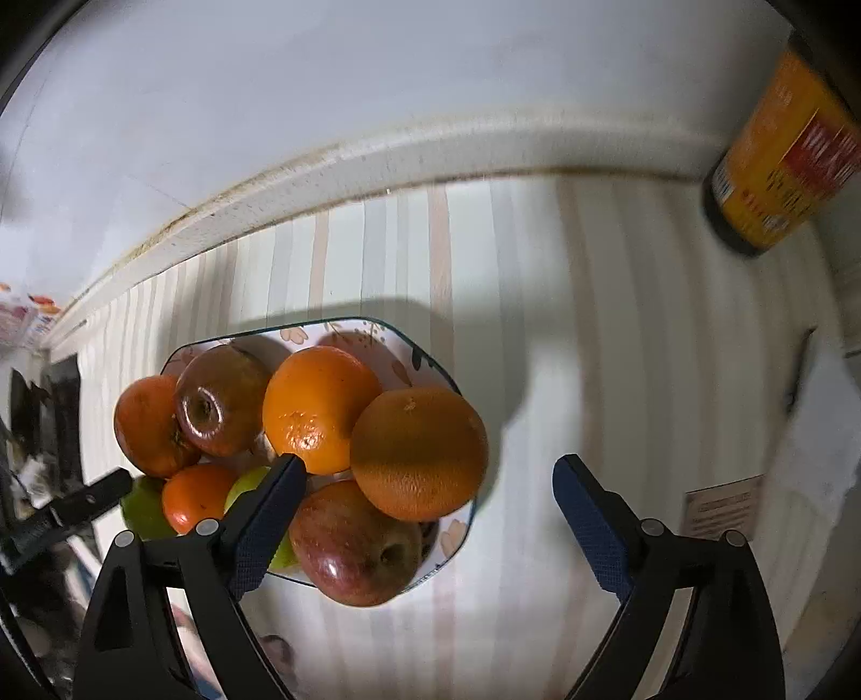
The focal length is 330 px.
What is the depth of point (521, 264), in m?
0.176
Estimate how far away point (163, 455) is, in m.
0.156
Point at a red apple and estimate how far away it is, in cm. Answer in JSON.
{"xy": [355, 544], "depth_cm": 11.7}
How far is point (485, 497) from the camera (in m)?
0.168
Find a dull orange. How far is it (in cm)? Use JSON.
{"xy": [418, 453], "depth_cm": 10.6}
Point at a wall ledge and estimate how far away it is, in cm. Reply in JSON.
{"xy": [377, 156], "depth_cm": 16.9}
